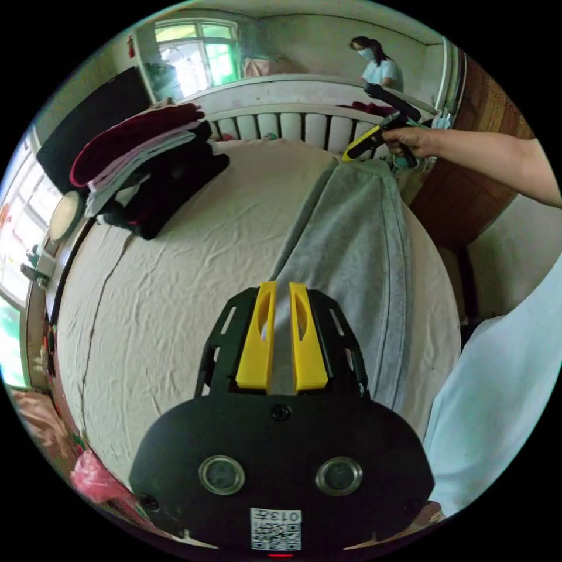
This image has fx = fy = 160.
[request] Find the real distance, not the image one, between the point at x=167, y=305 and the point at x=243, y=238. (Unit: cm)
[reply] 18.0
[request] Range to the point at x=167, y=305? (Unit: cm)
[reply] 24.2
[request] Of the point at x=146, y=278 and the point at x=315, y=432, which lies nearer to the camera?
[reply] point at x=315, y=432
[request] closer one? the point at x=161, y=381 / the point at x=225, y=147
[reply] point at x=161, y=381
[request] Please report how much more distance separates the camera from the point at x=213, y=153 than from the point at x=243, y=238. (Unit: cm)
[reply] 6.2
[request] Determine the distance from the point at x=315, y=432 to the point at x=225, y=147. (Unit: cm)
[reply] 70.5
